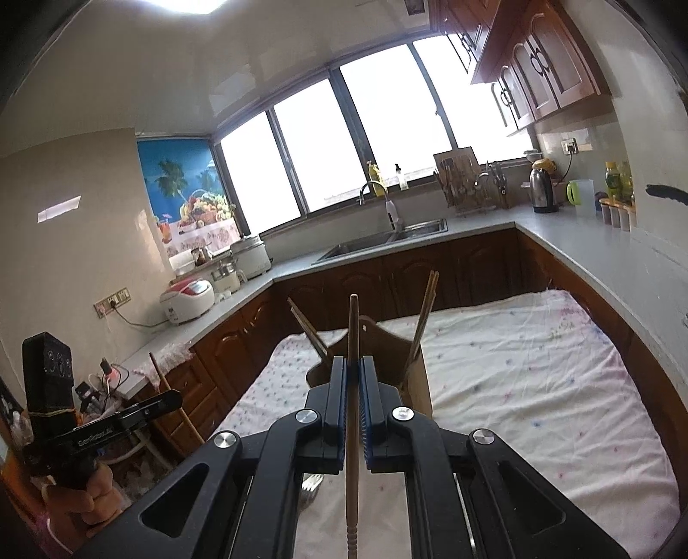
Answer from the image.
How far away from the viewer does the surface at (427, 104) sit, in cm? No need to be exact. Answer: 153 cm
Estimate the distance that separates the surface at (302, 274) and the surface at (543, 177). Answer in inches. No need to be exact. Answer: 56 in
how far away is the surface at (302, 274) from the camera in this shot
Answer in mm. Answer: 1540 mm
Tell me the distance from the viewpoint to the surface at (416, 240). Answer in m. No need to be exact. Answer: 1.29 m
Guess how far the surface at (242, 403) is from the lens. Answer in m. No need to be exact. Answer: 0.55 m
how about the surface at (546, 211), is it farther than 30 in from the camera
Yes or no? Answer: yes
